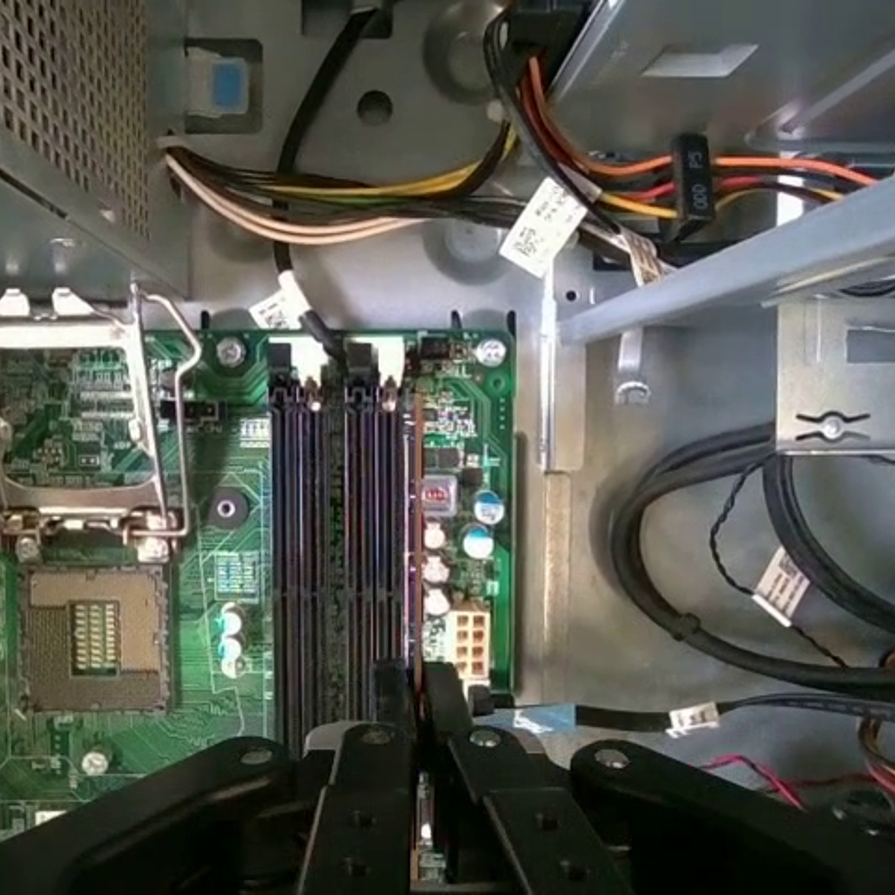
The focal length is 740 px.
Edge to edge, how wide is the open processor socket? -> 1.5 inches
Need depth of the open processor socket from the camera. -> 8.1 inches
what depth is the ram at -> 7.9 inches
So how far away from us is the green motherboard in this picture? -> 8.0 inches
